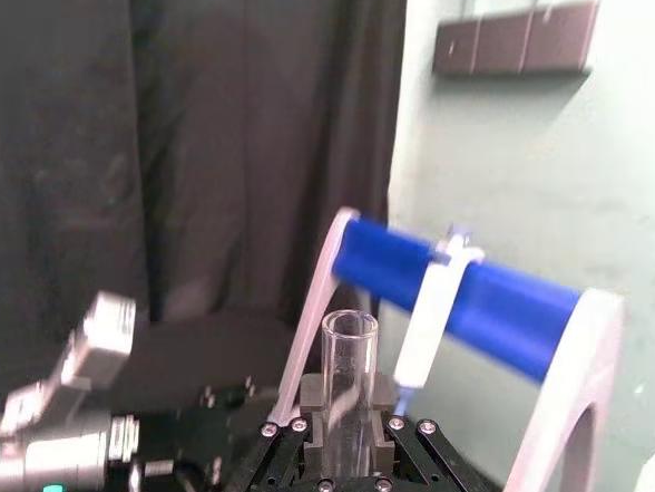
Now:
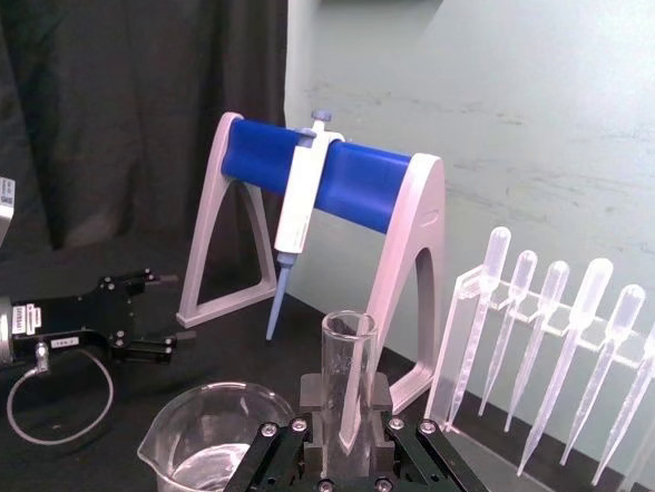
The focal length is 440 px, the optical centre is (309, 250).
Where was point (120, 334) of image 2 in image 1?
[217, 463]
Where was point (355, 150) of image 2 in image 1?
[499, 275]
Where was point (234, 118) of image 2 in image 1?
[350, 219]
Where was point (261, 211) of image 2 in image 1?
[367, 311]
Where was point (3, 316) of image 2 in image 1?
[103, 433]
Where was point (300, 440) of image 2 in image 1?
on the gripper
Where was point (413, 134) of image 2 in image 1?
[538, 231]
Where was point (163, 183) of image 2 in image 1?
[261, 261]
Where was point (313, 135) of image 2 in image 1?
[450, 255]
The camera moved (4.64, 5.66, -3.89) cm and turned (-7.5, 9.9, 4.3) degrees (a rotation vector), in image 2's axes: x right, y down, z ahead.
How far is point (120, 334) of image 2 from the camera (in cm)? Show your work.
In image 1: (217, 463)
Lens distortion: small
Corrected for the turn = (217, 463) rotated by (7.5, -9.9, -4.3) degrees = (156, 413)
Shift in y = 413 - 334 = 79 px
Pixels from centre = 413 - 250 = 163 px
Depth = (focal length · move down - pixels from centre · move ahead) / shift = (440 · 5.66 - 163 · (-3.89)) / 79 = (2490.4 - (-634.07)) / 79 = 3124.47 / 79 = 39.6 cm
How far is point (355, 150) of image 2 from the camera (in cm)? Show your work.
In image 1: (499, 275)
Lens distortion: small
Corrected for the turn = (499, 275) rotated by (7.5, -9.9, -4.3) degrees = (414, 207)
Shift in x = 414 - 355 = 59 px
Pixels from centre = 414 - 309 = 105 px
Depth = (focal length · move right - pixels from centre · move ahead) / shift = (440 · 4.64 - 105 · (-3.89)) / 59 = (2041.6 - (-408.45)) / 59 = 2450.05 / 59 = 41.5 cm
